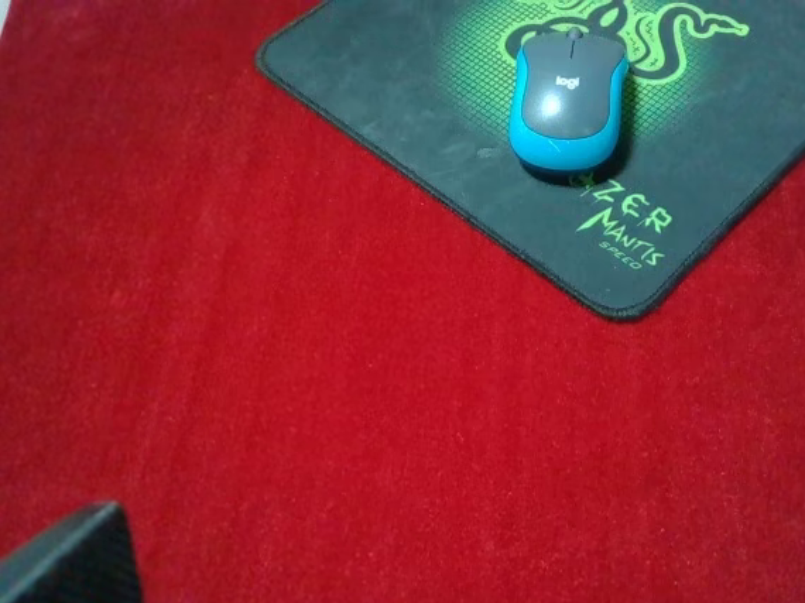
1. Give me the side offset to the green snake logo at (651, 36), measured from the fingertips.
right by 10.7 cm
2. Operator question: is the mouse at (569, 74) to the gripper's left in this view?
nope
3. How far is it, along the gripper's heading, from the fingertips to the mouse at (569, 74)?
about 33.8 cm
4. Report the green snake logo at (651, 36)'s offset above or below the gripper's aim line in the tool frame.
up by 4.5 cm
5. by how far is the mouse at (569, 74) above or below the gripper axis in the wrist cam image
up by 3.2 cm
